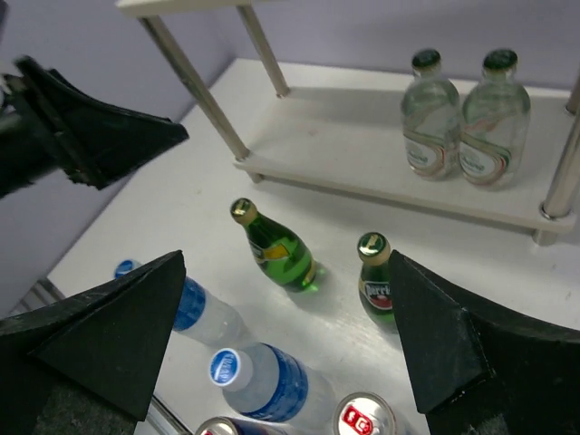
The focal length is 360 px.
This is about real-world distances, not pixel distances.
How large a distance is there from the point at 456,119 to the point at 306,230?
280mm

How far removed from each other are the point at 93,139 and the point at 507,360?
0.964 ft

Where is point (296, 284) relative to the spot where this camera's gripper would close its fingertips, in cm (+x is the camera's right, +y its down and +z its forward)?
(0.5, 7.5, 33.9)

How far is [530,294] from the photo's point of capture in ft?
1.353

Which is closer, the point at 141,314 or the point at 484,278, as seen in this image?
the point at 141,314

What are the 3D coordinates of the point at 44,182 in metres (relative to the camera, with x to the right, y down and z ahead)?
(-0.501, -0.066, 0.699)

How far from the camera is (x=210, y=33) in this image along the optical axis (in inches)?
34.99

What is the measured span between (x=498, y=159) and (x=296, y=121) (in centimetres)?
34.7

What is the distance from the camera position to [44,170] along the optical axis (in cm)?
29.3

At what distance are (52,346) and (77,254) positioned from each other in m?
0.801

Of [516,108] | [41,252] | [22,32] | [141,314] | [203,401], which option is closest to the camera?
[141,314]

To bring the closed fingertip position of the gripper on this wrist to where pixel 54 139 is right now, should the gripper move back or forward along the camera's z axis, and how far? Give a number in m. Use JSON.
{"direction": "forward", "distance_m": 0.106}

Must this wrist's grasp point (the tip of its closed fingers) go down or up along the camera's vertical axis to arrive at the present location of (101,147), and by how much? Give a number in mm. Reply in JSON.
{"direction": "up", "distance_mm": 71}

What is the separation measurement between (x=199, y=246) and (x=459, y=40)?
1.839 ft

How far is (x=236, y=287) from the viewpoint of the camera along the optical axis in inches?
22.12

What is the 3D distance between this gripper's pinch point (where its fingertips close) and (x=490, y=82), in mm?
299

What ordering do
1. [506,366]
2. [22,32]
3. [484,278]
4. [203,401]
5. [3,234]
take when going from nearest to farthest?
1. [506,366]
2. [484,278]
3. [203,401]
4. [22,32]
5. [3,234]

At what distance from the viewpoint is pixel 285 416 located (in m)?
0.331

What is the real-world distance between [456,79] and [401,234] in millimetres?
331

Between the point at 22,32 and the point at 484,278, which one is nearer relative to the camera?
the point at 484,278

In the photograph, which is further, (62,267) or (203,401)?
(62,267)

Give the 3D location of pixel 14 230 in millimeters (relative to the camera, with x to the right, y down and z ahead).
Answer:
(-547, 29, 683)

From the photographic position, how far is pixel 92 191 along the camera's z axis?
77.8 centimetres

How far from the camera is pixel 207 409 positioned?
0.474m

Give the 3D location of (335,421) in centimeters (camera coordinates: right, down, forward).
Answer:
(3.2, 17.2, 29.5)

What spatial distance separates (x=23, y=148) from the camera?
27.4 cm

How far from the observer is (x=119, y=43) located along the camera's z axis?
28.72 inches
